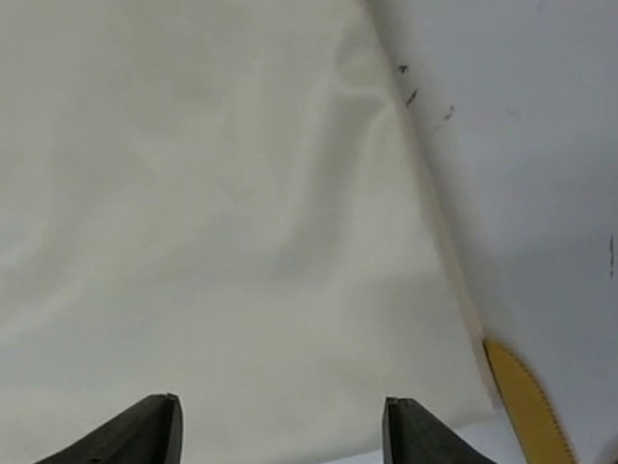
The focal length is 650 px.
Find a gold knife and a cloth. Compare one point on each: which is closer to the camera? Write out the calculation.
Gold knife: at (543, 440), depth ≈ 23.2 cm
Cloth: at (84, 177), depth ≈ 25.7 cm
Compare the depths: 23.2 < 25.7
Closer: gold knife
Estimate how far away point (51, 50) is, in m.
0.25
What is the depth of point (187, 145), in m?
0.24
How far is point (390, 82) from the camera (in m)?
0.22
